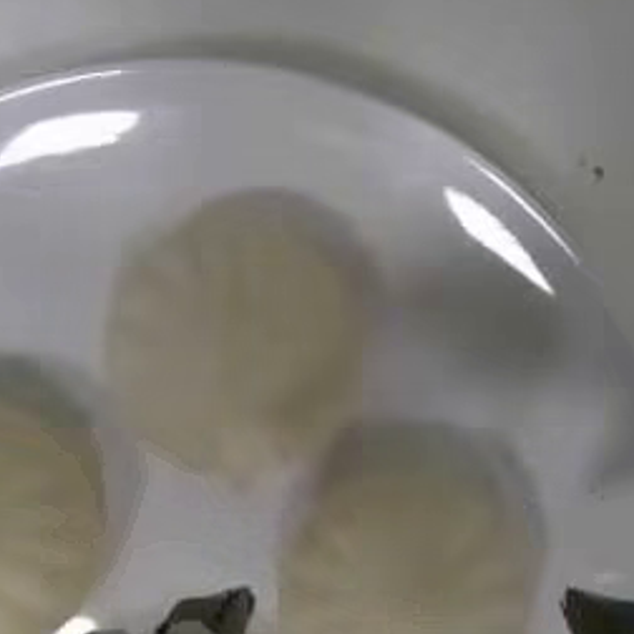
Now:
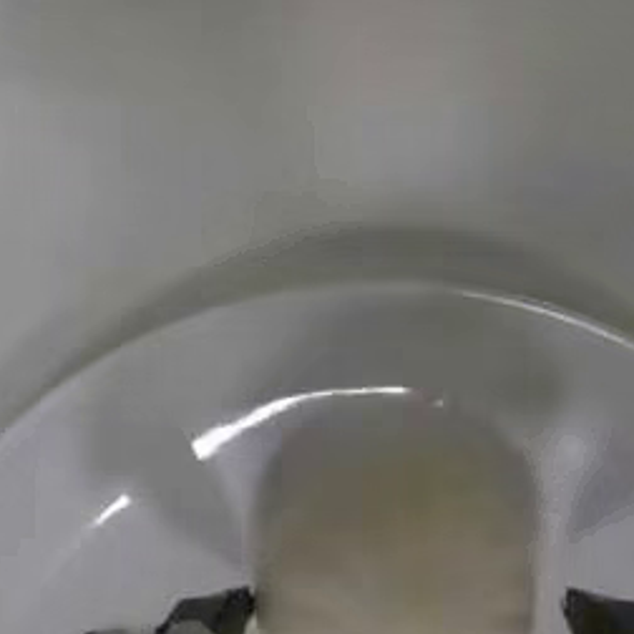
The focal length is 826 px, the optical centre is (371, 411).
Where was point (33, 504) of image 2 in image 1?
out of view
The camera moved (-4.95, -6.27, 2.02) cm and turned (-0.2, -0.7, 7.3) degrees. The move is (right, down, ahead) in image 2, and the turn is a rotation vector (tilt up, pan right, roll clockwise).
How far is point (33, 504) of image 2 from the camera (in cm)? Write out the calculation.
In image 1: out of view, so can't triangulate
Estimated depth ≈ 22.8 cm
